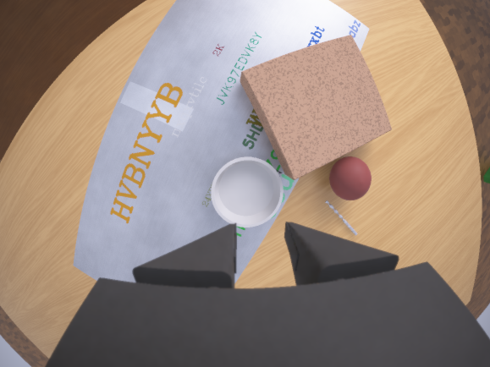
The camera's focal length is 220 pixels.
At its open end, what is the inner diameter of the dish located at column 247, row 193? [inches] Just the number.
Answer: 2
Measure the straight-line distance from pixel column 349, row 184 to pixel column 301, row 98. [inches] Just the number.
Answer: 3
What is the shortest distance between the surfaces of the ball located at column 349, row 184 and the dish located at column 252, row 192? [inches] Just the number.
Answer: 2
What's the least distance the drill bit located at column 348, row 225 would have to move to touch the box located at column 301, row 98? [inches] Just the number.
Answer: 2
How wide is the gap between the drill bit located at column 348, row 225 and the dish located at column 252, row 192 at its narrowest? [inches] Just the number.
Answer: 2
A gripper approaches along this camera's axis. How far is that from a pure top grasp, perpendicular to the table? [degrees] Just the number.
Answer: 12
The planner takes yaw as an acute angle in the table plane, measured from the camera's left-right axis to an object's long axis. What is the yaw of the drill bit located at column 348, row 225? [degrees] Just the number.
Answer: 42
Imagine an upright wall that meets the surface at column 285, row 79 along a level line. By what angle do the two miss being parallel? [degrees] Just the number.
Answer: 90
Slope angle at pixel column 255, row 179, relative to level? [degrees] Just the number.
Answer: 0
